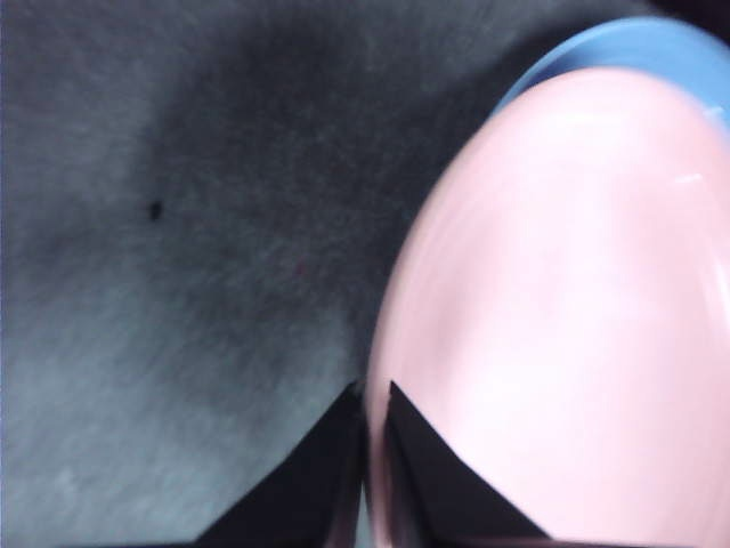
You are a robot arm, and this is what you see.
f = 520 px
Operator: Which has the larger depth value, point (517, 224) or the blue plate at (650, 47)? Answer in a sentence.
Robot: Comparing how far point (517, 224) and the blue plate at (650, 47) are from the camera, the farther is the blue plate at (650, 47).
Operator: Which has the larger depth value, the pink plate at (570, 321) or point (145, 101)? Answer in a sentence.
Robot: Comparing how far the pink plate at (570, 321) and point (145, 101) are from the camera, the farther is the pink plate at (570, 321).
Operator: Which has the larger depth value, point (290, 437) or point (525, 40)? Answer in a sentence.
Robot: Comparing how far point (290, 437) and point (525, 40) are from the camera, the farther is point (525, 40).
Operator: Which has the larger depth value, point (92, 49) or point (609, 417)? Answer in a sentence.
Robot: Comparing how far point (92, 49) and point (609, 417) are from the camera, the farther is point (609, 417).
Operator: How far away does point (359, 143) sit from the point where this was shot, in metres? Answer in a sentence.
Robot: The distance from the camera to point (359, 143) is 0.165 metres.
